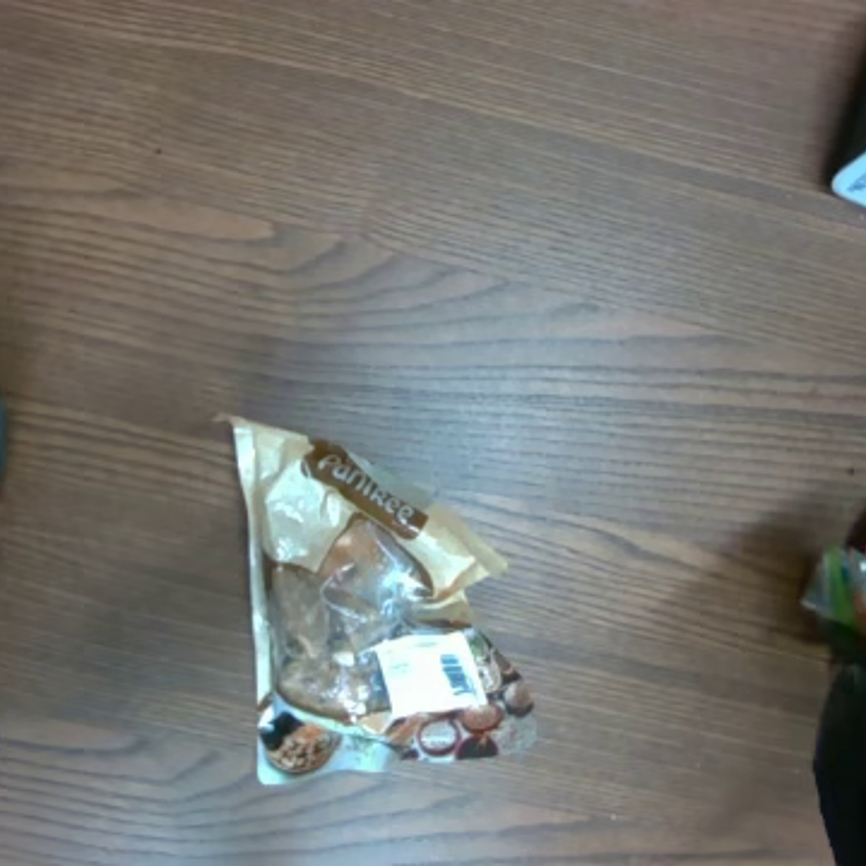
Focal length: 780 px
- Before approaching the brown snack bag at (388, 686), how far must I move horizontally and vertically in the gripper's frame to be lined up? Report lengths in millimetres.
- left: 4 mm and down: 213 mm
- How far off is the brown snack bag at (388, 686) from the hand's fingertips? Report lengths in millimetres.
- 311 mm
